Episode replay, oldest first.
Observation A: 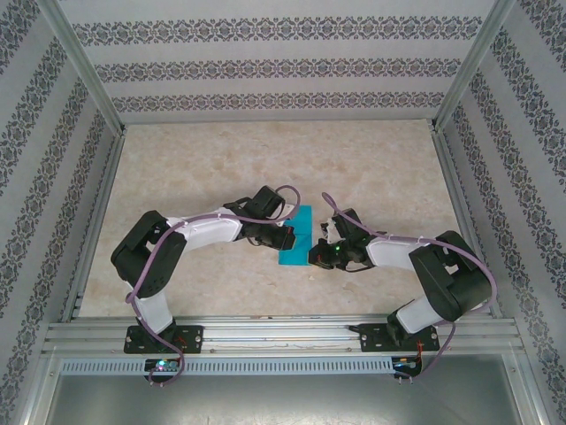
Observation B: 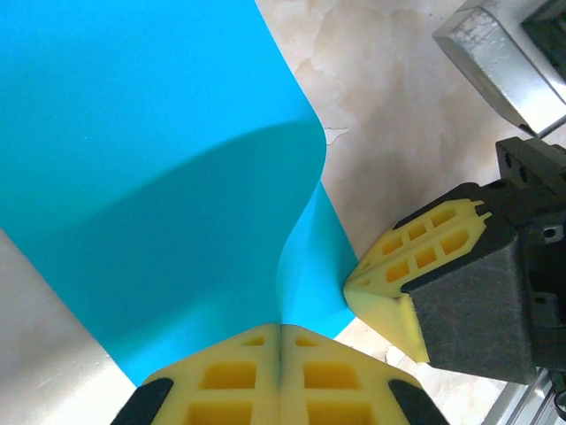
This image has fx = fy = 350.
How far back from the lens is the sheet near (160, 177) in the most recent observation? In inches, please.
4.4 inches

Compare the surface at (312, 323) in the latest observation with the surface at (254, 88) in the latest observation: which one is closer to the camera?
the surface at (254, 88) in the latest observation

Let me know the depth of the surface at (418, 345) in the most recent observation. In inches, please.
4.9 inches

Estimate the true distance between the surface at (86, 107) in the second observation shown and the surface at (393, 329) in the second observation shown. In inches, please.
5.1 inches

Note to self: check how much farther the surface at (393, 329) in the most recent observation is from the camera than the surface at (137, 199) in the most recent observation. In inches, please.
0.8 inches

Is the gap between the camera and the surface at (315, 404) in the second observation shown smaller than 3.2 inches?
yes

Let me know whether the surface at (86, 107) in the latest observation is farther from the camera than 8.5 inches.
no

